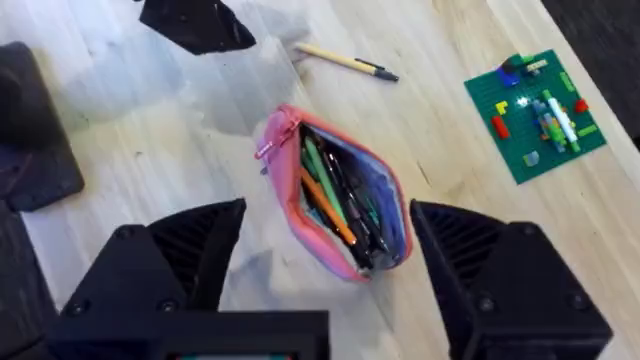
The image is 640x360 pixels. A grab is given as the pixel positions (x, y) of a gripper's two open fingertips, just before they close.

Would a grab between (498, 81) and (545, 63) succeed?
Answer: Yes

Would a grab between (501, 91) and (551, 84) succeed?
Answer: No

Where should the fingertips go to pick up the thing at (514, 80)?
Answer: [[506, 53], [528, 86]]

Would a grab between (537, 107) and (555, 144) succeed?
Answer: No

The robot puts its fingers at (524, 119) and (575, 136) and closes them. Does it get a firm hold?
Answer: Yes

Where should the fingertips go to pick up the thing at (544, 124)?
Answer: [[531, 147], [575, 128]]

